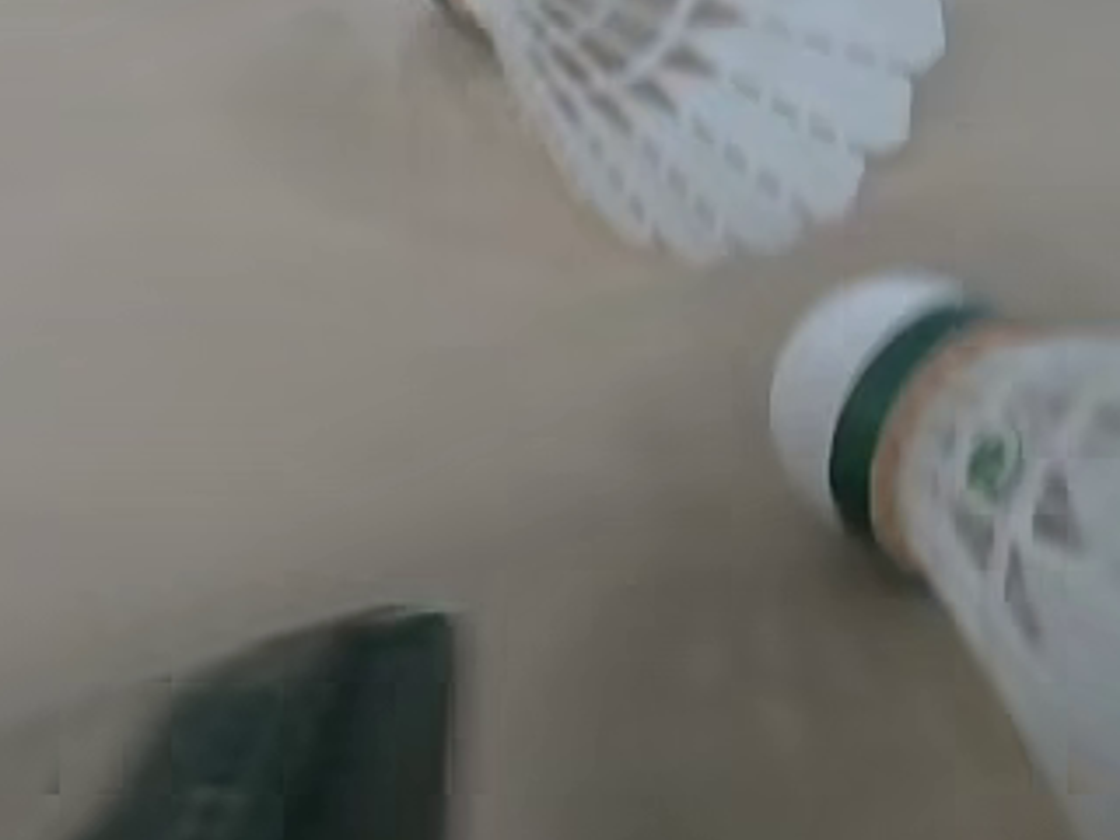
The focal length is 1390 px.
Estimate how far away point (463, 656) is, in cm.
10.6
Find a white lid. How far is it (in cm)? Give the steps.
Location: (852, 323)
Opposite edges: (787, 471), (910, 271)
Apparent size = √((910 - 787)² + (471 - 271)²) = 235 px
Real size ≈ 2.4 cm
Distance = focal length · real size / apparent size = 1390 · 2.4 / 235 = 14.2 cm
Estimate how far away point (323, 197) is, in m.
0.163
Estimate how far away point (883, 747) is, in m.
0.118
